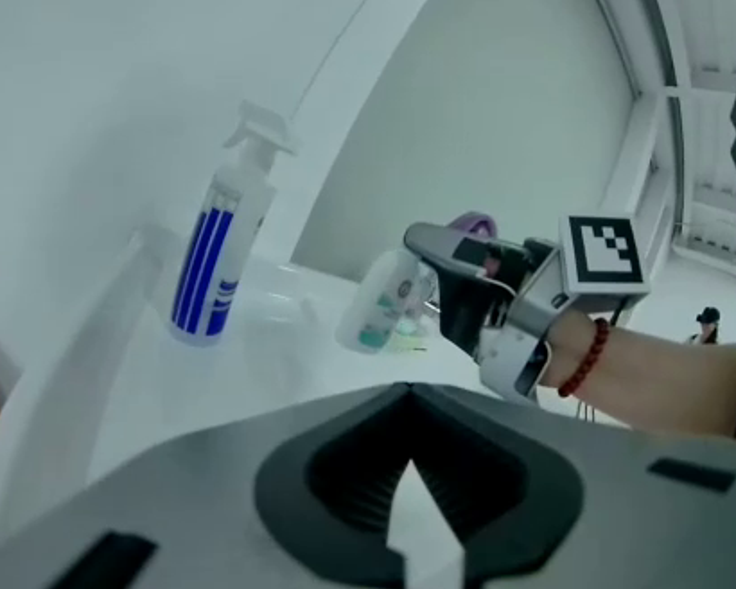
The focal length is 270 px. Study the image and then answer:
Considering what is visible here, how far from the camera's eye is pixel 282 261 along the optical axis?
47.9 cm

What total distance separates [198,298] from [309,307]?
0.689ft

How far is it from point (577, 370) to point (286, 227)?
448 millimetres

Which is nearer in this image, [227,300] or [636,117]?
[227,300]

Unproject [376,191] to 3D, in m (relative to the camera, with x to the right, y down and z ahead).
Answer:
(0.017, -0.270, 0.676)

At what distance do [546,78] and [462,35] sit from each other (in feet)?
1.589

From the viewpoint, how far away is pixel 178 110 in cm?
30.9

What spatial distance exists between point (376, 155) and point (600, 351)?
0.640 meters

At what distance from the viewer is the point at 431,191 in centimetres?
74.5

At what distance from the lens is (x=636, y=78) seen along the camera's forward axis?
946 millimetres

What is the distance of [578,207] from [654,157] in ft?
5.815

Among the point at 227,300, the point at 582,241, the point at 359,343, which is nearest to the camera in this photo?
the point at 582,241

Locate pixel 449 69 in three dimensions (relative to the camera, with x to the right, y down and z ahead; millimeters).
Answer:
(214, -639, 583)

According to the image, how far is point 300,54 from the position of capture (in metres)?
0.331

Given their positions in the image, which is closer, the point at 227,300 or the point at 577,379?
the point at 577,379

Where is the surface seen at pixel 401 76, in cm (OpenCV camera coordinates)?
(6.8, -55.3, 55.1)

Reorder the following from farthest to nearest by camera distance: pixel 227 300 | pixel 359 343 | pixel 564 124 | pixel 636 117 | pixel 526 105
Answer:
pixel 636 117
pixel 564 124
pixel 526 105
pixel 227 300
pixel 359 343

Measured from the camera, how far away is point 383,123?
1.954ft

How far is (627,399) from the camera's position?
0.474 ft

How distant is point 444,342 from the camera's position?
2.033 feet

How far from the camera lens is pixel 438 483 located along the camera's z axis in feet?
0.305

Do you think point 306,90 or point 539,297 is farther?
point 306,90

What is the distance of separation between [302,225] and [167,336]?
0.280m
